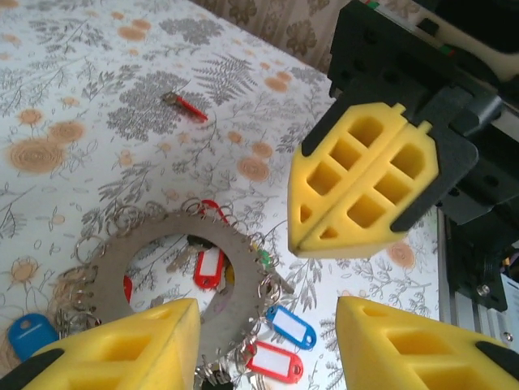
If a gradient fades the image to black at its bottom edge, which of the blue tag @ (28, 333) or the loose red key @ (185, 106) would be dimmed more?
The blue tag.

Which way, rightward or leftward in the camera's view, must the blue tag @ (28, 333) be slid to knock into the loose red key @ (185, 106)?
Rightward.

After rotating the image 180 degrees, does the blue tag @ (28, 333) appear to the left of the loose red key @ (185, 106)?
No.

